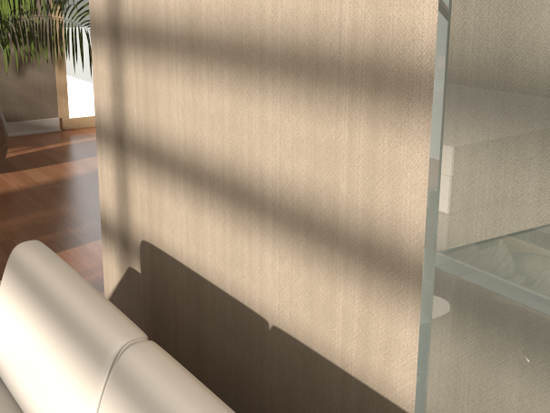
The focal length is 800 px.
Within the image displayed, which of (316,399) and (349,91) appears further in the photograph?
(316,399)

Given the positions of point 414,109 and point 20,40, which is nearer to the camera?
point 414,109

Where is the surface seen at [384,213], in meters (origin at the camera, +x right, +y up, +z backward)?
(0.20, -0.01, -1.49)

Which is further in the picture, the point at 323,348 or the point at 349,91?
the point at 323,348

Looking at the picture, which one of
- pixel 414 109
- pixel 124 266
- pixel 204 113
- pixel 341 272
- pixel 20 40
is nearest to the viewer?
pixel 414 109

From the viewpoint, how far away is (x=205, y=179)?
2.07 m

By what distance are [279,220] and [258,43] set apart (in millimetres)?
394

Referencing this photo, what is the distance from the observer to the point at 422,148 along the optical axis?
1.38 metres

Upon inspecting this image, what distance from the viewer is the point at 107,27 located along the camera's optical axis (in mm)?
2463

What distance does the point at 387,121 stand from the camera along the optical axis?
1444mm

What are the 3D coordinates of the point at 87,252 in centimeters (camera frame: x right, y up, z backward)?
(-98, -24, -420)

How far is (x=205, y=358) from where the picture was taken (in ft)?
7.32

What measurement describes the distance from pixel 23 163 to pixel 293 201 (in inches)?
187

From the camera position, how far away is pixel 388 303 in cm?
152

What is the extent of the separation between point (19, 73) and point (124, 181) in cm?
489

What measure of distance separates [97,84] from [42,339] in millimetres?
1036

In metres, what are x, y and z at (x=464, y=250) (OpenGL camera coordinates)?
(0.11, -0.03, -0.48)

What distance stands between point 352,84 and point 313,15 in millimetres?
176

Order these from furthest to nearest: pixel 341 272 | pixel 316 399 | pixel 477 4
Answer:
pixel 316 399
pixel 341 272
pixel 477 4

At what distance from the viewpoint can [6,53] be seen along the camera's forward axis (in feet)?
18.3

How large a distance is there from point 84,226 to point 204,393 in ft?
11.1

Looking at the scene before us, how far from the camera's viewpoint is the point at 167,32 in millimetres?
2122

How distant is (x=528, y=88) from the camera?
0.49 m
